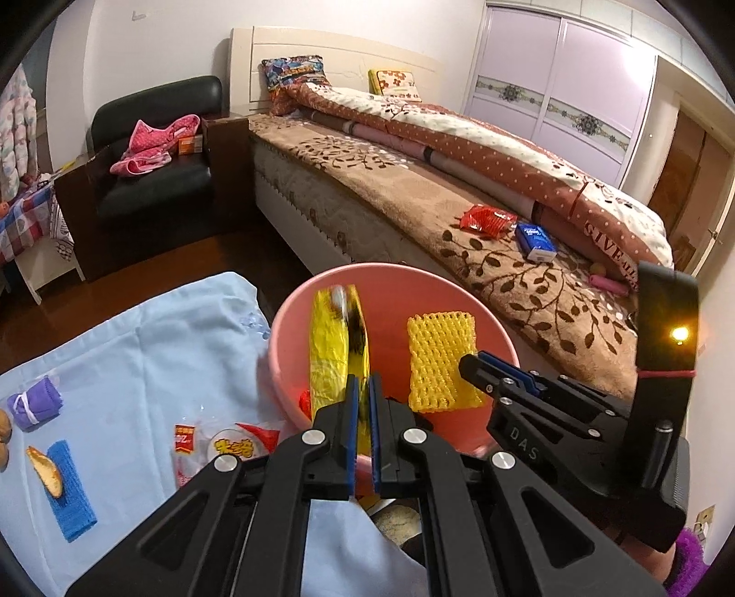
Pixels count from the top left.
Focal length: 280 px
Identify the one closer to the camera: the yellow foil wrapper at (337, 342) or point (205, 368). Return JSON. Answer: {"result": "yellow foil wrapper at (337, 342)"}
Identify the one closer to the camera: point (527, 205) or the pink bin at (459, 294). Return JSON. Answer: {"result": "pink bin at (459, 294)"}
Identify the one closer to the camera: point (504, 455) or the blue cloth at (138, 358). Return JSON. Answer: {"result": "point (504, 455)"}
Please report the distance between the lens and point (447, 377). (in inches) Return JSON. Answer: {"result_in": 7.8}
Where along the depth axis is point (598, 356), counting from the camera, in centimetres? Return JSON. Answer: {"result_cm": 28.8}
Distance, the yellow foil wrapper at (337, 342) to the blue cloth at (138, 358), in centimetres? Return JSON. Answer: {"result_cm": 22.7}
